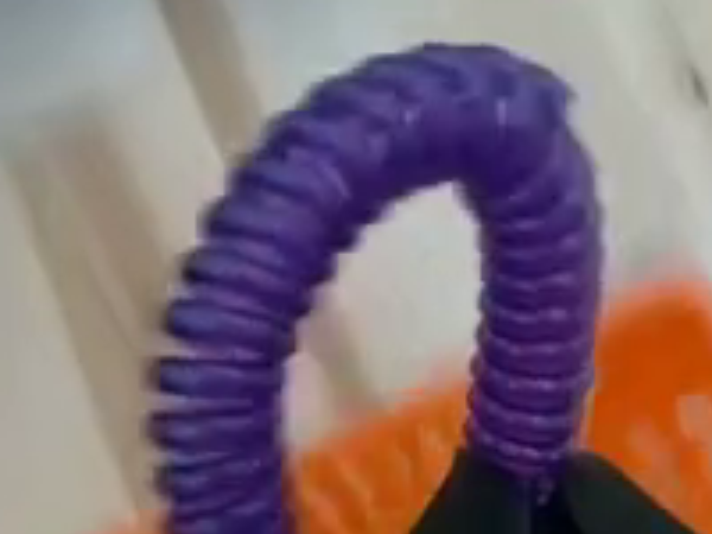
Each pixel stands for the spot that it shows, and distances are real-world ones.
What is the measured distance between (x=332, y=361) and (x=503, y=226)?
0.144 m

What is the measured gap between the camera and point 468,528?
8.5 cm

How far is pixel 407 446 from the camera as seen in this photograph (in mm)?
182

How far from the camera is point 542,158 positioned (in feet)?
0.305

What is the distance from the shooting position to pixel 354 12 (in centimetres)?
25.8

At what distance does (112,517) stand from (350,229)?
157 mm

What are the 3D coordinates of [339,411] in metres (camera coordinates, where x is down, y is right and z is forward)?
(0.029, -0.003, 0.234)

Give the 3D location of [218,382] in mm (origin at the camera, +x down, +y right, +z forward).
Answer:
(9, -10, 89)

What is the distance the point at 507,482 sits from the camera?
0.096 meters

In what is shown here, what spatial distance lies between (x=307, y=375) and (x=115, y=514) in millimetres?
46

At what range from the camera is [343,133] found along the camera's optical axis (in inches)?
3.49

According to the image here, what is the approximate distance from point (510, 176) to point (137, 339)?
0.159 metres

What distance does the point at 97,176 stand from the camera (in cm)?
25.1

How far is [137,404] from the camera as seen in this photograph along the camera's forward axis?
0.236 m

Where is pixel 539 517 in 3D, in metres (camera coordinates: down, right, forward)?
(0.020, 0.015, 0.091)

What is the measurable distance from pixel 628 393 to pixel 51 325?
118 millimetres

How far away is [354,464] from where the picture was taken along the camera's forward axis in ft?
0.583
